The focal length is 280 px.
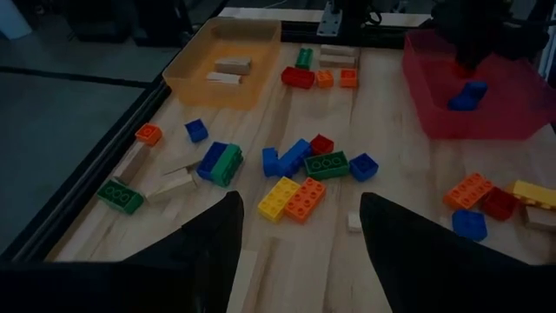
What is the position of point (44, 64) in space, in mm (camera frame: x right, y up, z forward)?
(-2022, 809, 2391)

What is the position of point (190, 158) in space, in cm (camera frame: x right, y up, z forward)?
(-14.9, 0.0, 47.1)

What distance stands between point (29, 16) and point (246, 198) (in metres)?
3.914

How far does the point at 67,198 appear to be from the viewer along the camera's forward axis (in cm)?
43.3

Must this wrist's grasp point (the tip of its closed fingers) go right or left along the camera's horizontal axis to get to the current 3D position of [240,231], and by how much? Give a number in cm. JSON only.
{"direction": "left", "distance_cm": 2.4}

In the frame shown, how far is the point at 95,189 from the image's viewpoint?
0.457m

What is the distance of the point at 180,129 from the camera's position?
540 mm

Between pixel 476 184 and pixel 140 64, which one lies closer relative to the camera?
pixel 476 184

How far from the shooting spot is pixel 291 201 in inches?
15.75

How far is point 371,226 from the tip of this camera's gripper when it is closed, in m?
0.025

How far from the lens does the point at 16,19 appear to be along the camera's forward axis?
8.673 feet

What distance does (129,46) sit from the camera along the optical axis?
8.137ft

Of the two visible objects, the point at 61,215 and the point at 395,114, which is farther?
the point at 395,114

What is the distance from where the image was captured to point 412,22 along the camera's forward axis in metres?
0.714

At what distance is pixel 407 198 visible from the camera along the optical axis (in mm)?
410

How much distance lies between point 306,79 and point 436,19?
0.249m

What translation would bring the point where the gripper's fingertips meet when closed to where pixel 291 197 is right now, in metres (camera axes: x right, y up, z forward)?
(0.006, -0.036, 0.293)

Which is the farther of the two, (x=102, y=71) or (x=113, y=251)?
(x=102, y=71)

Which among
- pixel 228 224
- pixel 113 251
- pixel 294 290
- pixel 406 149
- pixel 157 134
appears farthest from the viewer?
pixel 157 134

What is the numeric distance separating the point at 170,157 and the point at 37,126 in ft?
6.592

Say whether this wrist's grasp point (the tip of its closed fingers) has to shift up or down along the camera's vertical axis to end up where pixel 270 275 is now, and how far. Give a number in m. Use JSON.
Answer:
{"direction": "down", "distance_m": 0.128}

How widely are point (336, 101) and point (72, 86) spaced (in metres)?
2.384

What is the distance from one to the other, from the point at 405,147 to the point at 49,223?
562 millimetres

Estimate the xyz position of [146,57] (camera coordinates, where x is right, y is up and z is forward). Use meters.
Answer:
(-1.114, 0.843, 2.331)

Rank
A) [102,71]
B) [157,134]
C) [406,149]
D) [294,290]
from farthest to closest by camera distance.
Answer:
1. [102,71]
2. [157,134]
3. [406,149]
4. [294,290]

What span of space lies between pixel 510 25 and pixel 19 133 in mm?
2517

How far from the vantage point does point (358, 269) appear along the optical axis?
352mm
